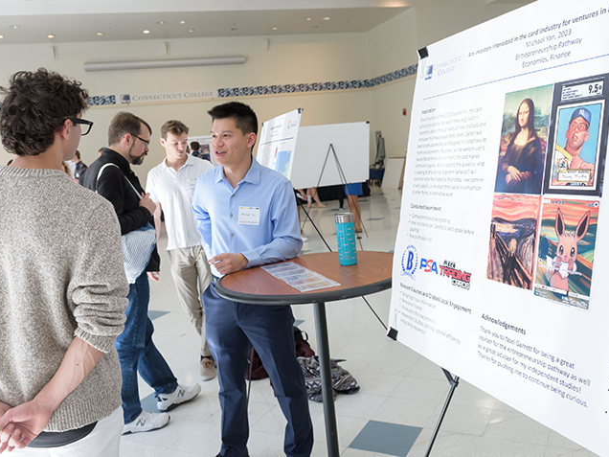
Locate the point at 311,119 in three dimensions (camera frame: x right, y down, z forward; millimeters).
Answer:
(205, -3071, 13459)

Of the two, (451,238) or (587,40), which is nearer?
(587,40)

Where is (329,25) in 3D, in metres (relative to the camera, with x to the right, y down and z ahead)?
(0.66, -5.24, 12.33)

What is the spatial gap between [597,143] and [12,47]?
13317 mm

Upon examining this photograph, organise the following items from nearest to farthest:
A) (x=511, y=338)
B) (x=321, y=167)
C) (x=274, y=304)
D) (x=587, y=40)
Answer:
(x=587, y=40) → (x=511, y=338) → (x=274, y=304) → (x=321, y=167)

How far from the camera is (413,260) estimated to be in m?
1.22

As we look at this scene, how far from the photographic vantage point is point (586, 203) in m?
0.77

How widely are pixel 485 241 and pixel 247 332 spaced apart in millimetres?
1169

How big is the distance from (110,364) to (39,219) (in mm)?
423

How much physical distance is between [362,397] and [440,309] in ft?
5.18

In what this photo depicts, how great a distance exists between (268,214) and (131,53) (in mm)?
11520

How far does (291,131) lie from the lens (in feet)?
12.9

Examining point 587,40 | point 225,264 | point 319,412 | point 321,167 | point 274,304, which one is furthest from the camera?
point 321,167

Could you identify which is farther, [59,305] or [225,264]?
[225,264]

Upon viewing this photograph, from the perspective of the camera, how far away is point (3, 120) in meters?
1.13

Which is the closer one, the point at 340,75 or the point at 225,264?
the point at 225,264

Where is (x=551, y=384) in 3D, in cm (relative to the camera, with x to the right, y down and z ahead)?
(44, 28, 85)

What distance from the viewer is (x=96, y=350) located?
3.81 ft

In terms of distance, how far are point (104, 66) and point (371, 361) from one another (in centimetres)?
1125

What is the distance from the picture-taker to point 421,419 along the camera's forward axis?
226 centimetres

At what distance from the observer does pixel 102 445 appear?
1.24 meters

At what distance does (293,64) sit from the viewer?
516 inches

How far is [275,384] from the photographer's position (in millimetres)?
1919
